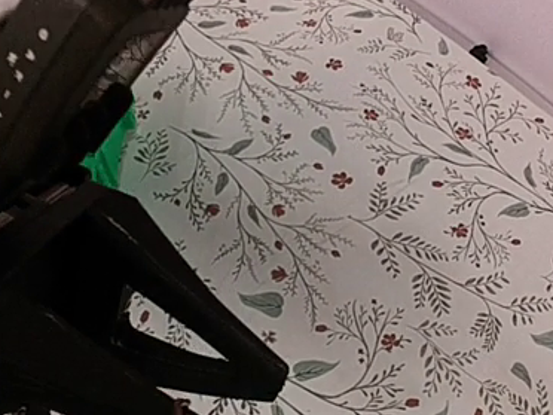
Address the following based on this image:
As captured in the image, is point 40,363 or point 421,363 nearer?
point 40,363

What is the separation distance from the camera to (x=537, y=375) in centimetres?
33.2

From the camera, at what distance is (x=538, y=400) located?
322 millimetres

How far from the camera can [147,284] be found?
5.66 inches

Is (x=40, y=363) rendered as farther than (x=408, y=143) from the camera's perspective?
No

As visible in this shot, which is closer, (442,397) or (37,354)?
(37,354)

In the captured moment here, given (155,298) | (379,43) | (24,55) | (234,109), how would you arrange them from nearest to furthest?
(24,55), (155,298), (234,109), (379,43)

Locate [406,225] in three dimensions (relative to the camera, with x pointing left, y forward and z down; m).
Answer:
(-0.105, 0.401, 0.014)

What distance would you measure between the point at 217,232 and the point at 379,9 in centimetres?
33.4

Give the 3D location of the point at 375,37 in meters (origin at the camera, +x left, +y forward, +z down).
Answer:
(-0.106, 0.521, -0.183)

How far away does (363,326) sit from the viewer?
357 millimetres

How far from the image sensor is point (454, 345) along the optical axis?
0.347m

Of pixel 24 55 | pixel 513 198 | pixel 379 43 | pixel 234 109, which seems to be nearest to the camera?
pixel 24 55

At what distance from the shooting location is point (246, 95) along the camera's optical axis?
47.4 cm

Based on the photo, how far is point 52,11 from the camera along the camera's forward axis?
8.2 cm

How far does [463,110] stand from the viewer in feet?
1.533

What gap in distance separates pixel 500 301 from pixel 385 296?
0.306 feet

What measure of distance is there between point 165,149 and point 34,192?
305 mm

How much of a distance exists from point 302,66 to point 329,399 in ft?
1.051

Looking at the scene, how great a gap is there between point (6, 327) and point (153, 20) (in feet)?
0.240

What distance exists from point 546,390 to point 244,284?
0.244 m

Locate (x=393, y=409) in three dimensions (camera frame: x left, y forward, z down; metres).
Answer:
(-0.080, 0.325, 0.140)

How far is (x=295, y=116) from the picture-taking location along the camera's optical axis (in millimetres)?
460
